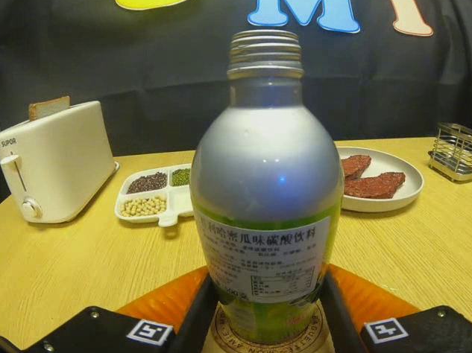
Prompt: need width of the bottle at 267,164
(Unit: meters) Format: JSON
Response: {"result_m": 0.056}

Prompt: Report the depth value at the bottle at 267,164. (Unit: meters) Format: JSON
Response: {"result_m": 0.076}

